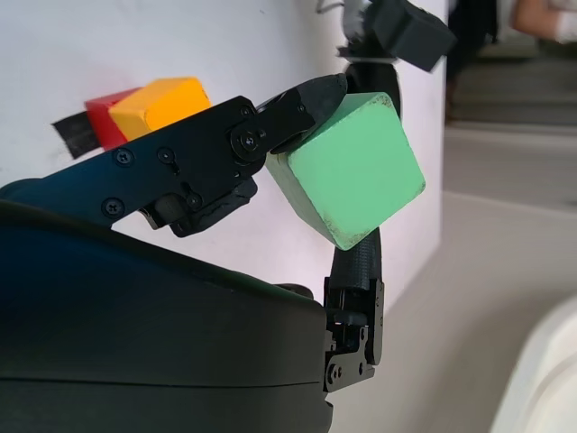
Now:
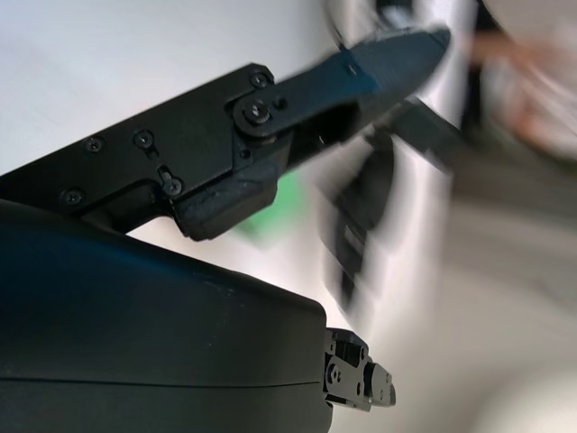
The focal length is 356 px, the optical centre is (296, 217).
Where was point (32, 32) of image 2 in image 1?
out of view
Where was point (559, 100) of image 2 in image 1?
out of view
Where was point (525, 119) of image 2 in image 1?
[546, 15]
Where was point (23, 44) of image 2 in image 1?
out of view
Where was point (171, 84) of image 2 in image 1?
[129, 42]
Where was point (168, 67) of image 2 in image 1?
[120, 23]
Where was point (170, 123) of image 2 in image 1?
on the gripper
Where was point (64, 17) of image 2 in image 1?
out of view
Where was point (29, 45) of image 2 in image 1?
out of view
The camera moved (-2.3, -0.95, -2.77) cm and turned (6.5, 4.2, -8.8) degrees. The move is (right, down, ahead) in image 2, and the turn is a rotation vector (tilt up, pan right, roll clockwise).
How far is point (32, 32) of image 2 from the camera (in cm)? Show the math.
In image 1: out of view, so can't triangulate
Depth ≈ 23.4 cm
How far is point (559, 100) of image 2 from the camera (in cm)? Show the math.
In image 1: out of view, so can't triangulate
Depth ≈ 67.7 cm
